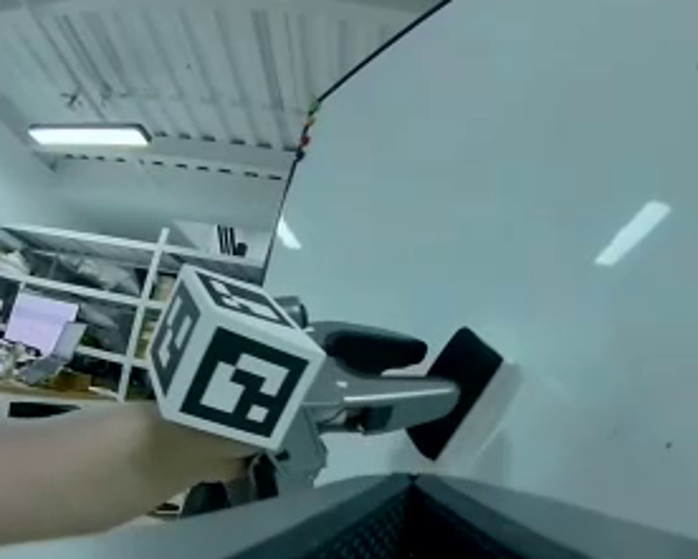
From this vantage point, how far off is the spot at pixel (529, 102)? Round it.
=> Approximately 15 in
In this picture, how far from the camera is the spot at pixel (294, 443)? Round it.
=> Approximately 8 in
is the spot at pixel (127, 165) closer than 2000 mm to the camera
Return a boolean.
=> False
